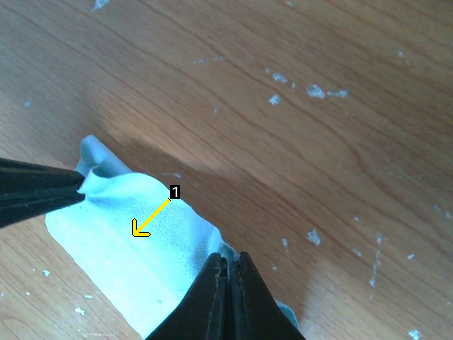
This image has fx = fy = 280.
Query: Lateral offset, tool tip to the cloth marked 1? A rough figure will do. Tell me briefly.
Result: For the cloth marked 1: 46 mm left.
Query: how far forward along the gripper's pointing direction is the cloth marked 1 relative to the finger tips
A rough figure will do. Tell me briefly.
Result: Approximately 34 mm.
